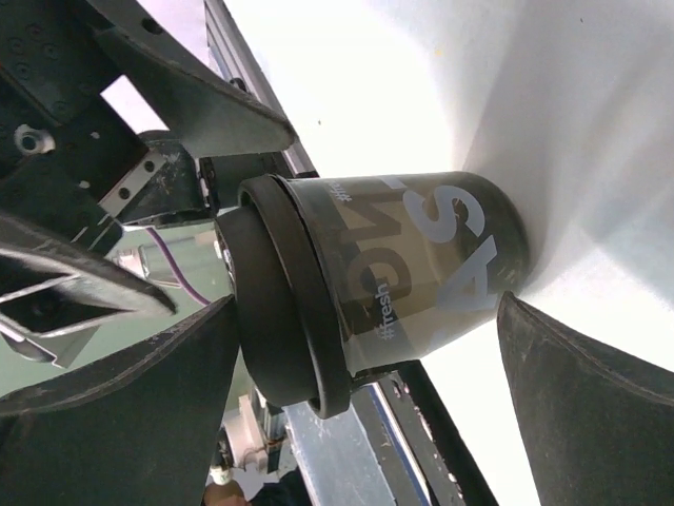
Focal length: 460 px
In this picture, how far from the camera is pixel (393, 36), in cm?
23.7 centimeters
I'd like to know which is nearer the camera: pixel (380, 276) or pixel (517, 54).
pixel (380, 276)
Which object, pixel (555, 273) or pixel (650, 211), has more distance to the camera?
pixel (555, 273)
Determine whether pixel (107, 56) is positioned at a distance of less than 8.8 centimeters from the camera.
no
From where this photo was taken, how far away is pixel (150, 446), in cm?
9.0 centimeters
